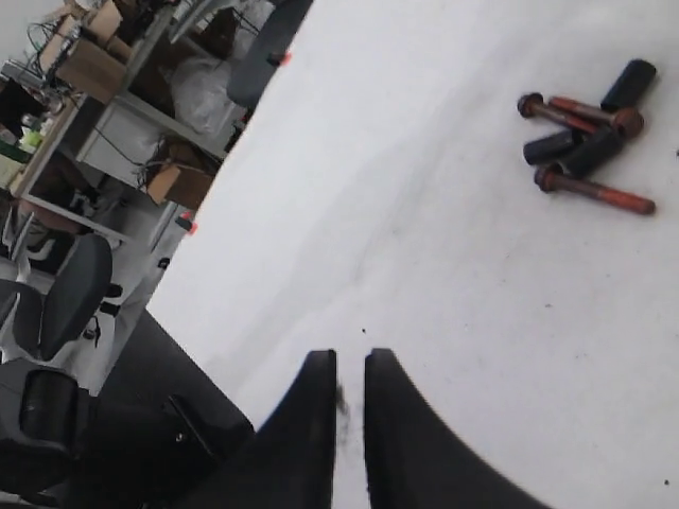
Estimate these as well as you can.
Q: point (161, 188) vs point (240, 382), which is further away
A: point (161, 188)
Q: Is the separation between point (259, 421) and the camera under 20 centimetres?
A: no
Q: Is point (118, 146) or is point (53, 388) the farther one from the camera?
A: point (118, 146)
